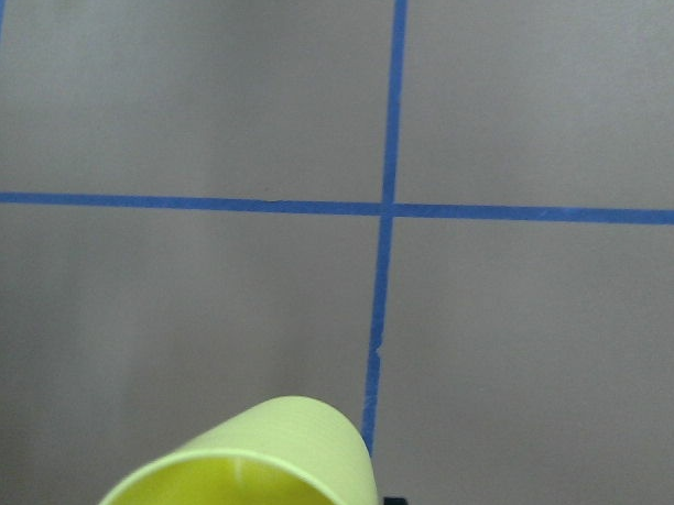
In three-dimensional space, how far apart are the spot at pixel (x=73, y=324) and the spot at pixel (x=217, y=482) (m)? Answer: 0.344m
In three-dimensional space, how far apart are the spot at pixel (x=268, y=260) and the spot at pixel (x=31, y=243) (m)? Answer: 0.222m
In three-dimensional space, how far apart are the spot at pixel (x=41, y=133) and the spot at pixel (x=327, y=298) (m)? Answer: 0.307m
